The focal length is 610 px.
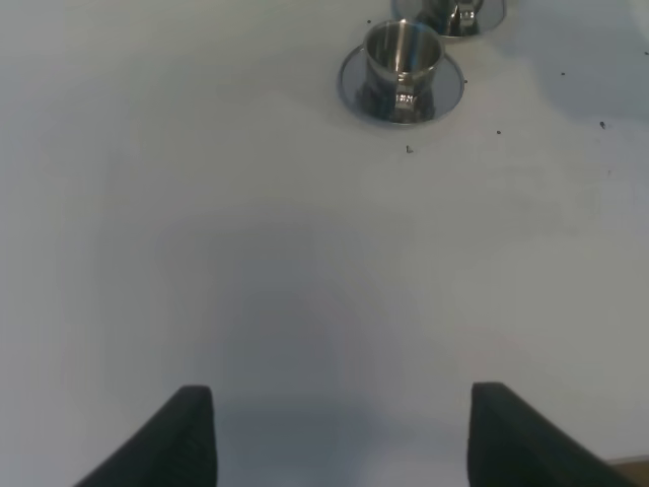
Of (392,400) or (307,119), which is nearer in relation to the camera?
(392,400)

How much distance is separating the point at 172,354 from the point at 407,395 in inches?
5.37

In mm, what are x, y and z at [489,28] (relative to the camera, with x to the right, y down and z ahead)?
(134, -171, 503)

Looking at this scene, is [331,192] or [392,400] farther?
[331,192]

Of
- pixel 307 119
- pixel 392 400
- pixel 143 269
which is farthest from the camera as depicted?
pixel 307 119

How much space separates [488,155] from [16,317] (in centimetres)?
32.4

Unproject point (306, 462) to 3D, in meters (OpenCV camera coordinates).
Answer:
(-0.009, 0.117, 0.327)

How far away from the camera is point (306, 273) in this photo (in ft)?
1.269

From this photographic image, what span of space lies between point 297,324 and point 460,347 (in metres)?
0.097

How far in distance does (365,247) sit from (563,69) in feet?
0.738

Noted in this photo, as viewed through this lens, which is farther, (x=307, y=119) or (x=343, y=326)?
(x=307, y=119)

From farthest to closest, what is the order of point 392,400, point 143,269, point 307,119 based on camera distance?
point 307,119
point 143,269
point 392,400

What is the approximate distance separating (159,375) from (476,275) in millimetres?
199

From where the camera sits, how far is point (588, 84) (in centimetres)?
47.2

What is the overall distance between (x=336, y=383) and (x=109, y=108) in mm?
270

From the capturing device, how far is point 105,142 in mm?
446

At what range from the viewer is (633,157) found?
1.423 ft

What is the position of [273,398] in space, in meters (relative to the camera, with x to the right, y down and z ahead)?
(-0.028, 0.088, 0.345)

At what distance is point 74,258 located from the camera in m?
0.395

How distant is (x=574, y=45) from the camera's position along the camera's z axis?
1.626 feet

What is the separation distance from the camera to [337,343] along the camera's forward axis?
36.2 cm

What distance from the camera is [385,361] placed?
0.356 m

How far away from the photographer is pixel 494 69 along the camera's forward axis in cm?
48.2
